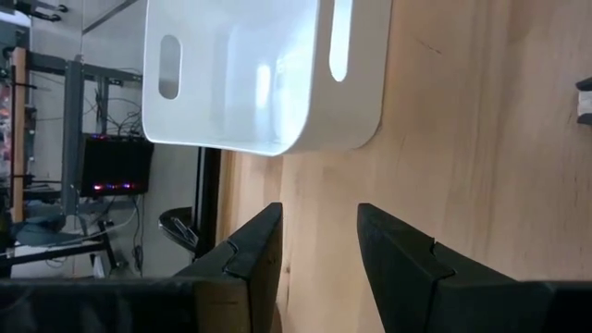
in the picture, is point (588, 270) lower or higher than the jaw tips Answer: Lower.
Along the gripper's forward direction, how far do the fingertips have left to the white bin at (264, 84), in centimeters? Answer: Around 18.3 centimeters.
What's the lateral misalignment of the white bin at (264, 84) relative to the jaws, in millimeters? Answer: Left by 42 millimeters.
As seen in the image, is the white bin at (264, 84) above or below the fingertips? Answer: Above.
